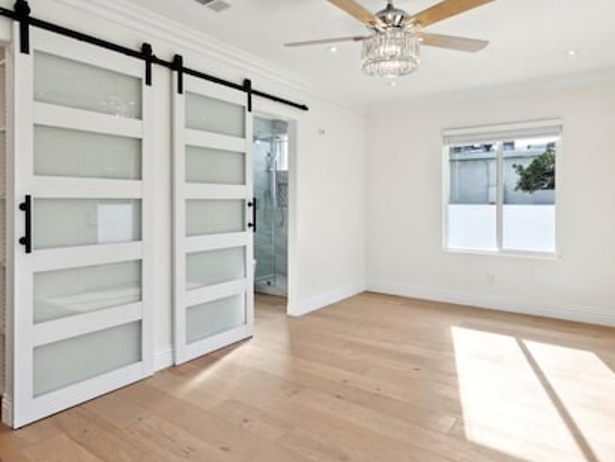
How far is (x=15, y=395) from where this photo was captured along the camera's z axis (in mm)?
2472

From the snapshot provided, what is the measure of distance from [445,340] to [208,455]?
2.51 m

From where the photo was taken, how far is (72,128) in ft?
8.74

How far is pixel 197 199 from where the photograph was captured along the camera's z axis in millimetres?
3540

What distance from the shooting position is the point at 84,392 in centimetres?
281

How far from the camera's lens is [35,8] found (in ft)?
8.12

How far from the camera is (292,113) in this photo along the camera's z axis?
15.1 ft

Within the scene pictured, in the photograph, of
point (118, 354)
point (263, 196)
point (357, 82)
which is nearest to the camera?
point (118, 354)

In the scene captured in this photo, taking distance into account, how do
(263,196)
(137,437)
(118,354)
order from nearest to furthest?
(137,437), (118,354), (263,196)

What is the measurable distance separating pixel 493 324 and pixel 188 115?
3.64 metres

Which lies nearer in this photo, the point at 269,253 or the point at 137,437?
the point at 137,437

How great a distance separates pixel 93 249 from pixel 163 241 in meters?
0.56

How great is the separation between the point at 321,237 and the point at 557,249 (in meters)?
2.63

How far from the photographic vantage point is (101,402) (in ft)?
9.23

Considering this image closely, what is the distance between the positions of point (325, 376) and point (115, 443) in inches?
57.5

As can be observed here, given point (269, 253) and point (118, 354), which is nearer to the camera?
point (118, 354)

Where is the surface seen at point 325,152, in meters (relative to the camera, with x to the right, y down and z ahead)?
(0.22, -0.97, 5.24)

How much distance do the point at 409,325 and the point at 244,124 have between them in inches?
103

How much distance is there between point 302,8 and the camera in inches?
113

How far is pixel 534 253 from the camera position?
16.2 ft

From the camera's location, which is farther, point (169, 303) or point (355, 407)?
point (169, 303)

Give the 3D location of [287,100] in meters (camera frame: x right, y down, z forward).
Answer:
(-0.21, -1.42, 4.53)

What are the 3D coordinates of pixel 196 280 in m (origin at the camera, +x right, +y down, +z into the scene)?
(-0.93, 0.41, 3.59)
